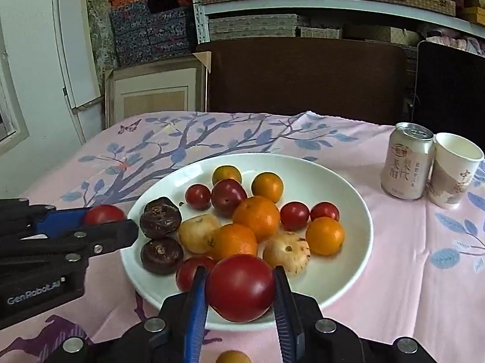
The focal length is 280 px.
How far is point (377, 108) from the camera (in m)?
0.940
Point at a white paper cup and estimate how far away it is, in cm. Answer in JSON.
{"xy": [458, 157], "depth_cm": 24.0}
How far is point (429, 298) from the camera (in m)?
0.199
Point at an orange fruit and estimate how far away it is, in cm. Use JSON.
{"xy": [324, 234], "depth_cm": 24.1}
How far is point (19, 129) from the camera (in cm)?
98.7
